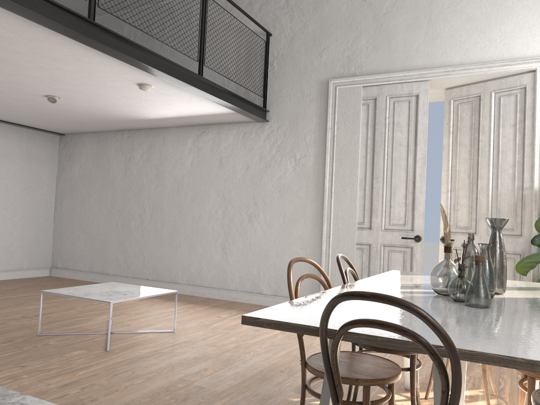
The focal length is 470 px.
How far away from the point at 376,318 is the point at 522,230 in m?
4.05

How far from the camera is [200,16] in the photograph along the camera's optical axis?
16.2 ft

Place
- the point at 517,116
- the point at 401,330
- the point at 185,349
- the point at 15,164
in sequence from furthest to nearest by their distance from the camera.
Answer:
1. the point at 15,164
2. the point at 517,116
3. the point at 185,349
4. the point at 401,330

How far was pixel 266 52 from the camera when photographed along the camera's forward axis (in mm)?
6253

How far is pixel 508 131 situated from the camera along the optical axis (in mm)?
5094

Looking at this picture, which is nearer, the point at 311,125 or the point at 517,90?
the point at 517,90

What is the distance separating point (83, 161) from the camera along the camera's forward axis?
311 inches

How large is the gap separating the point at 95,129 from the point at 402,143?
4828 mm

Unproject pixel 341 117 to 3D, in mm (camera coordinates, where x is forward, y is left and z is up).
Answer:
(5836, -898, 1107)

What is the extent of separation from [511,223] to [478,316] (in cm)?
378

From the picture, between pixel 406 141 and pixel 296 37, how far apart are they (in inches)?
80.7

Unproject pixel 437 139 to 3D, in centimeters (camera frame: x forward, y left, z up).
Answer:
(4357, -1565, 625)

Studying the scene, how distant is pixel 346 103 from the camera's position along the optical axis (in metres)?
5.82

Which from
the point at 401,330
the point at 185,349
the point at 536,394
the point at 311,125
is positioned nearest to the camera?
the point at 401,330

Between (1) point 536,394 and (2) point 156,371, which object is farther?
(2) point 156,371

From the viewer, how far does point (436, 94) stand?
5950 millimetres

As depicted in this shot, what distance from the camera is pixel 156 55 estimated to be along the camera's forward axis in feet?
14.1

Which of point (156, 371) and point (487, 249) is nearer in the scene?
point (487, 249)

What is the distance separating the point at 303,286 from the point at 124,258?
3.07 meters

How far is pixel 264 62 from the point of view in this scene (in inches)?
244

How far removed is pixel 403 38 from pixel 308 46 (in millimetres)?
1227

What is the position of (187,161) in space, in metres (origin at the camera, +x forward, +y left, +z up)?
(6.89, 1.21, 0.66)

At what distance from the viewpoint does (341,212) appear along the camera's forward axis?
18.9ft
